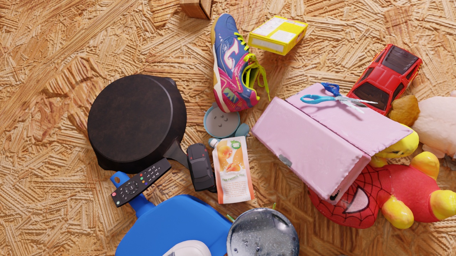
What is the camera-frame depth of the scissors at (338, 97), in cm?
57.5
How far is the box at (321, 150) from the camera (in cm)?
55.4
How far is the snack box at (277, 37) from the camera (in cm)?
64.5
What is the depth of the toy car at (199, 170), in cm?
61.7
